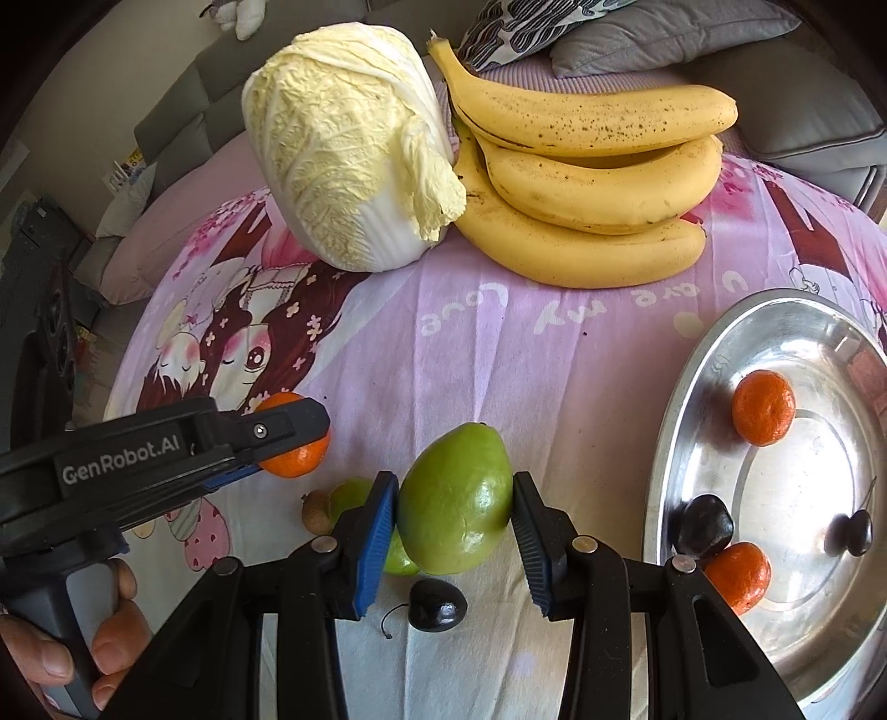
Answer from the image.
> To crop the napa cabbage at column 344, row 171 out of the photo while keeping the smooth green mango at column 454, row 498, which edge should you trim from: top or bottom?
top
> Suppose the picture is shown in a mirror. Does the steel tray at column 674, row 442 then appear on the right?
no
